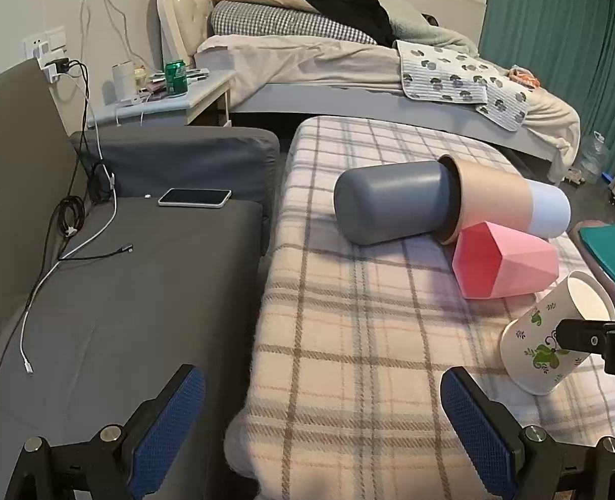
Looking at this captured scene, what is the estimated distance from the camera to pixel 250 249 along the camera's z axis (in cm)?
60.3

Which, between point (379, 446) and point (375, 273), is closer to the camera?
point (379, 446)

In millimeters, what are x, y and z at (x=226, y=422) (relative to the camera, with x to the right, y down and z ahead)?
(-112, 229, 363)

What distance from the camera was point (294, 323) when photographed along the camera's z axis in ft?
0.722

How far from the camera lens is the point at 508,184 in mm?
246

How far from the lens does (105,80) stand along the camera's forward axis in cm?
80.4

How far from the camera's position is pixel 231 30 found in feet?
3.893

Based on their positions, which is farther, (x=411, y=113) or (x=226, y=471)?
(x=411, y=113)

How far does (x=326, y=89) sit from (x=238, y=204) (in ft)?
2.717

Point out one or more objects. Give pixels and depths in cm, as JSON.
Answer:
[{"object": "grey sofa", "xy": [96, 291], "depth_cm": 47.3}, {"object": "cup", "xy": [548, 336], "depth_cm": 15.2}, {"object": "phone", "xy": [195, 197], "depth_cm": 67.2}]

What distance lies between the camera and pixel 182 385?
9.0cm

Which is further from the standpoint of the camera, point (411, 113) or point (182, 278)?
point (411, 113)

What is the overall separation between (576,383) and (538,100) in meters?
1.554

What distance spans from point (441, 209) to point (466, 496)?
230 millimetres

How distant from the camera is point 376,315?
22.8 cm

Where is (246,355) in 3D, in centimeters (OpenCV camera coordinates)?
(-10.1, 16.9, 48.1)

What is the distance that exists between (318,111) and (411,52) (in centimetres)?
51.8

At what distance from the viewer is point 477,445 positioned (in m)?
0.069
